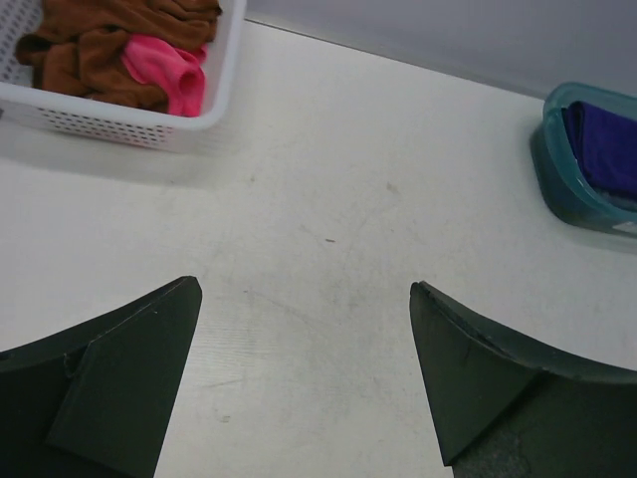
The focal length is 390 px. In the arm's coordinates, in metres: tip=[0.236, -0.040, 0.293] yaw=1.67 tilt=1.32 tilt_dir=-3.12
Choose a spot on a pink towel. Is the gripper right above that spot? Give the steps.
Pink towel: pixel (153, 62)
Where the gripper would land: (235, 368)
Error right in the image ≈ -0.131 m
Error up in the image ≈ 0.329 m
Image right, in the arm's axes = (cos(yaw), sin(yaw)) = (cos(1.67), sin(1.67)) = (-0.099, 0.995)
Image up, in the arm's axes = (-sin(yaw), cos(yaw)) = (-0.995, -0.099)
Move = error right × image right + error up × image up = -0.131 × (-0.099, 0.995) + 0.329 × (-0.995, -0.099) = (-0.314, -0.163) m
New position = tip + move = (0.236, -0.040) + (-0.314, -0.163) = (-0.078, -0.203) m
Length of the move = √((-0.314)² + (-0.163)²) = 0.354 m
Lined up (within 0.02 m)? 0.354 ≥ 0.02, so no
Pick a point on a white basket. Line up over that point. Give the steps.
White basket: pixel (32, 107)
Where the gripper would land: (235, 368)
Error right in the image ≈ -0.227 m
Error up in the image ≈ 0.230 m
Image right, in the arm's axes = (cos(yaw), sin(yaw)) = (cos(1.67), sin(1.67)) = (-0.099, 0.995)
Image up, in the arm's axes = (-sin(yaw), cos(yaw)) = (-0.995, -0.099)
Move = error right × image right + error up × image up = -0.227 × (-0.099, 0.995) + 0.230 × (-0.995, -0.099) = (-0.206, -0.249) m
New position = tip + move = (0.236, -0.040) + (-0.206, -0.249) = (0.030, -0.289) m
Length of the move = √((-0.206)² + (-0.249)²) = 0.323 m
Lined up already (within 0.02 m)? 0.323 ≥ 0.02, so no
